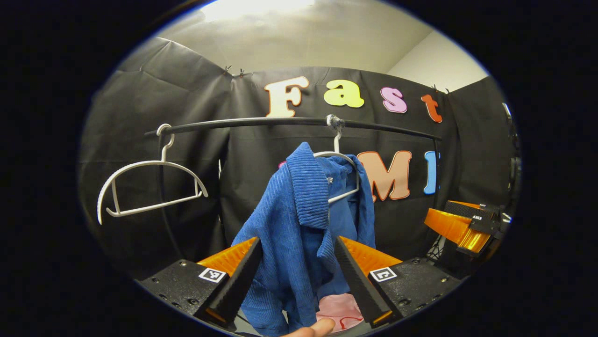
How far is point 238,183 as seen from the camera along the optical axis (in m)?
0.689

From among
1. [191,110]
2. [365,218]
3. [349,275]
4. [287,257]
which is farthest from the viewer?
[191,110]

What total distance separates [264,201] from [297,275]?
0.342 feet

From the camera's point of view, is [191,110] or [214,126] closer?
[214,126]

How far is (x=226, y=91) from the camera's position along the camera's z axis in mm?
691

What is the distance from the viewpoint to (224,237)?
0.651 m

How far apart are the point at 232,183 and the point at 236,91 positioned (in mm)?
610

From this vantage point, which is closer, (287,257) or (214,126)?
(287,257)

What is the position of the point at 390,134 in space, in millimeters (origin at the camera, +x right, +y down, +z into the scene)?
(490, -223, 666)

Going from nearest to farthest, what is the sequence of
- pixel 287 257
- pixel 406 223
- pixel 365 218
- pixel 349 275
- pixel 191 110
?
1. pixel 349 275
2. pixel 287 257
3. pixel 365 218
4. pixel 191 110
5. pixel 406 223

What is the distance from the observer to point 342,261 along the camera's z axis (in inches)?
4.19

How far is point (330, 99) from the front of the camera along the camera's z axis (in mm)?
681

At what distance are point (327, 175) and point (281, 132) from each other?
19.74 inches

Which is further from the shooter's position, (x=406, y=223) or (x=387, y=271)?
(x=406, y=223)

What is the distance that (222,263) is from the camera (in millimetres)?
79

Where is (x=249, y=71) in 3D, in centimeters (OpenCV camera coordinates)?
(-34.5, -79.3, 78.8)

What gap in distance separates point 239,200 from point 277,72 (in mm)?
859

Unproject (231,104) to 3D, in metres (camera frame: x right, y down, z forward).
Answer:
(-0.388, -0.439, 0.718)

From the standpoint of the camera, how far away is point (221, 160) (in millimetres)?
672

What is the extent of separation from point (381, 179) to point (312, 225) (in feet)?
2.115

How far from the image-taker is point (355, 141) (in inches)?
26.47

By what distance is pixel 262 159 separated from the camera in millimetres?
696

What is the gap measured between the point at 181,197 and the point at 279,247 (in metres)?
0.523
